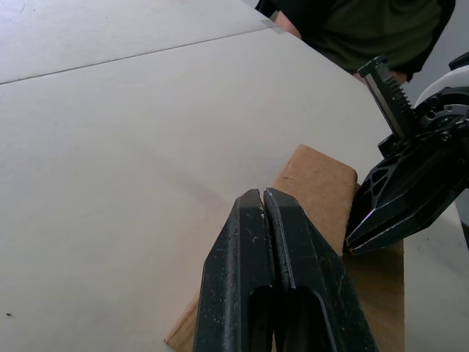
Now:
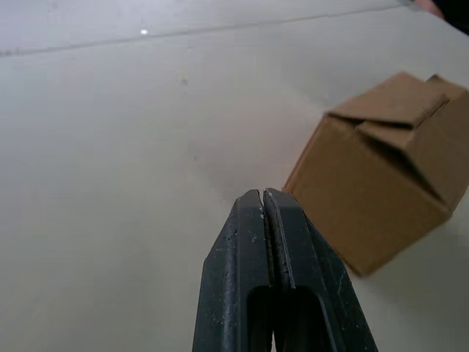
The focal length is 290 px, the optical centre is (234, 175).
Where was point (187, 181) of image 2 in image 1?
out of view
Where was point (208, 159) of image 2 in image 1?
[33, 341]
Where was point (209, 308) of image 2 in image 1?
on the gripper
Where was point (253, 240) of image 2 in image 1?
on the gripper
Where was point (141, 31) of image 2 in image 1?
out of view
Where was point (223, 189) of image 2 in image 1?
out of view
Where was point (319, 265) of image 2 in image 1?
on the gripper
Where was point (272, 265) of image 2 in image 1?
on the gripper
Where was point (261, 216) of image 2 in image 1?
on the gripper
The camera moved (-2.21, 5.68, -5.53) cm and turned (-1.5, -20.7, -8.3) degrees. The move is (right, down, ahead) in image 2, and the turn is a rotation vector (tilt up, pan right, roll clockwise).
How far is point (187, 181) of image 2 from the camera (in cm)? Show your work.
Match in image 1: out of view, so can't triangulate
Estimated depth ≈ 16.0 cm
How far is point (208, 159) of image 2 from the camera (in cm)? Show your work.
Match in image 1: (33, 341)
Lens distortion: small
Without the rotation = (33, 341) rotated by (1.5, 20.7, 8.3) degrees = (146, 287)
Shift in y = 287 - 159 = 128 px
Pixels from centre = 287 - 175 = 112 px
Depth = (focal length · move down - pixels from centre · move ahead) / shift = (290 · 5.68 - 112 · (-5.53)) / 128 = (1647.2 - (-619.36)) / 128 = 2266.56 / 128 = 17.7 cm
